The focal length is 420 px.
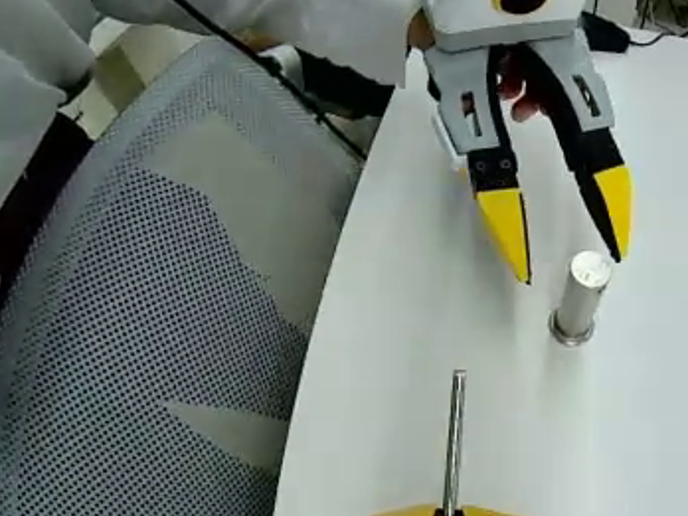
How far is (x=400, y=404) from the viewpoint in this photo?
0.720 feet

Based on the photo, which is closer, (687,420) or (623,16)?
(687,420)

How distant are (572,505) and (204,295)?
0.796 feet

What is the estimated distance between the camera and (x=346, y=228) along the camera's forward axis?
0.996 ft

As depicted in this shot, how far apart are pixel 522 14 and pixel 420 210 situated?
0.157 meters

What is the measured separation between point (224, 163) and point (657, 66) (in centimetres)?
42.9

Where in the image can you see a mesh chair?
[127,386]

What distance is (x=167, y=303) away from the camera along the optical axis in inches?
9.28

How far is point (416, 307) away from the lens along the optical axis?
250 mm

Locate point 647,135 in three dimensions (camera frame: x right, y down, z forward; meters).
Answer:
(0.242, -0.116, 0.271)

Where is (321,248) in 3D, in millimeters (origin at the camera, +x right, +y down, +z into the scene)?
(-17, -8, 320)

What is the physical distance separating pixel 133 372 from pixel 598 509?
26.2 cm

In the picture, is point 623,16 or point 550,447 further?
point 623,16

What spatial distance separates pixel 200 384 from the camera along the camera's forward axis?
23.9 centimetres

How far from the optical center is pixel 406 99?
1.231 feet

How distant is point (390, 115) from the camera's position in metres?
0.367

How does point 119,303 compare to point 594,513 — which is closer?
point 594,513

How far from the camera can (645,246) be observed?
0.723 ft
